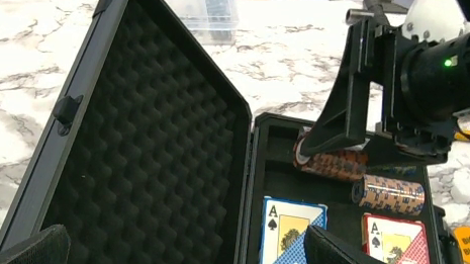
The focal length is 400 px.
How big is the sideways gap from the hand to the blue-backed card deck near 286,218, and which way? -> Right: 9.1 cm.
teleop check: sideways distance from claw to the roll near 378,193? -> Right: 19.3 cm.
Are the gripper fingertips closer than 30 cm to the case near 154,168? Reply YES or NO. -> YES.
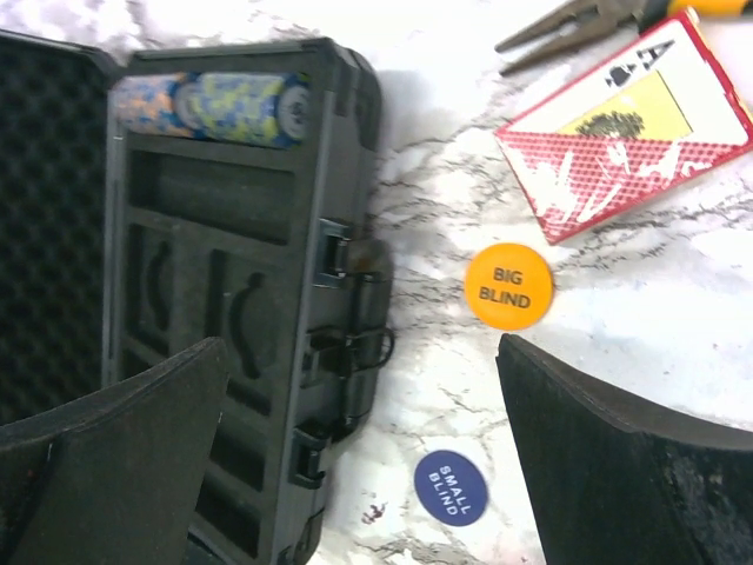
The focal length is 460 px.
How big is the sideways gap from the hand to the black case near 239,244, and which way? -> Left: 7.8 cm.
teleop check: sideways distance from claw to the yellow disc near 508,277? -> Right: 7.7 cm.
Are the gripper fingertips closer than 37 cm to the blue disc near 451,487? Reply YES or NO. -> YES.
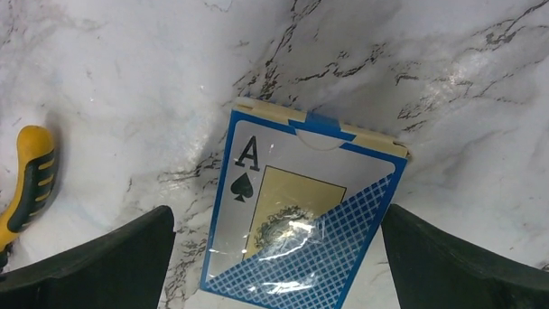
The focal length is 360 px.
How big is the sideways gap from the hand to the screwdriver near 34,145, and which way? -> Left: 10.3 cm.
